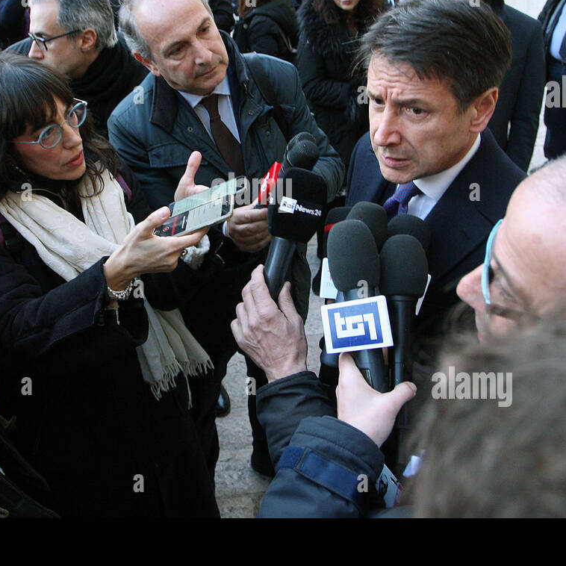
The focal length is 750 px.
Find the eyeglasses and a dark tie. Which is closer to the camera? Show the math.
Eyeglasses: pixel (487, 281), depth ≈ 76.4 cm
Dark tie: pixel (223, 137), depth ≈ 145.9 cm
Depths: 76.4 < 145.9
Closer to the camera: eyeglasses
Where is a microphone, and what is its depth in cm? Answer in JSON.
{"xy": [358, 283], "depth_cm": 80.2}
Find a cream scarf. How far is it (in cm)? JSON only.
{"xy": [86, 252], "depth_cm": 114.0}
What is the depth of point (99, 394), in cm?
116.6
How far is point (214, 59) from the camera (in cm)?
141.0
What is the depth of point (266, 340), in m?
0.88
